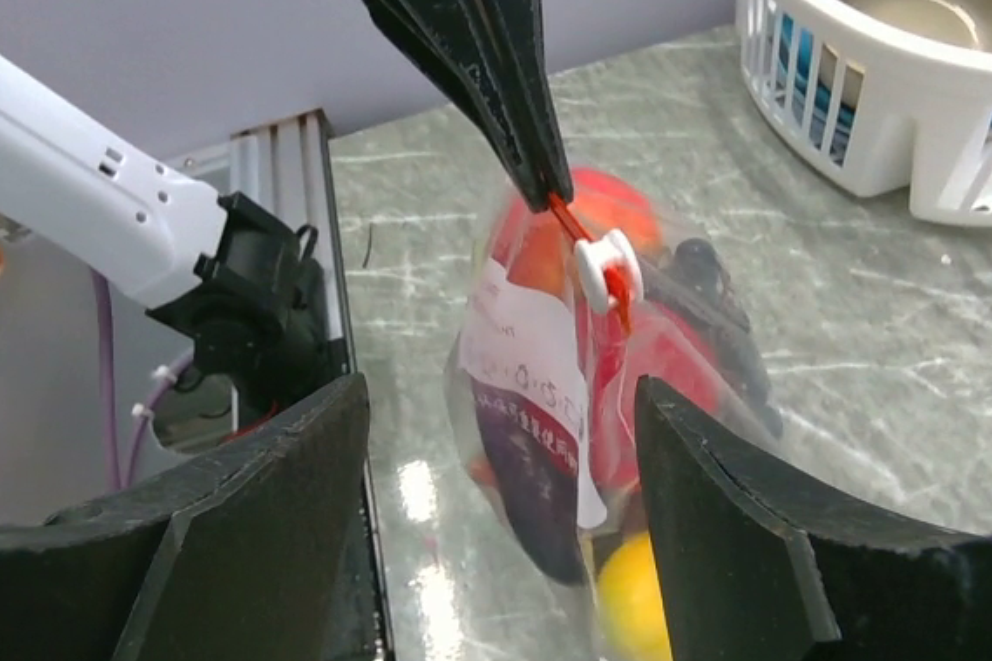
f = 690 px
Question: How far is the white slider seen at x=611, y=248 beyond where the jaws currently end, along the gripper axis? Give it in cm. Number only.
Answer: 1.7

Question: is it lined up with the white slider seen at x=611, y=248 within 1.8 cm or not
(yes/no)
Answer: No.

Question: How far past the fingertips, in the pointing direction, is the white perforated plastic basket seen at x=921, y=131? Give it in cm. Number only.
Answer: 28.6

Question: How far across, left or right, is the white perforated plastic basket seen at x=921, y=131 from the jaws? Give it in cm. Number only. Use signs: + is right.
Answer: 25.8

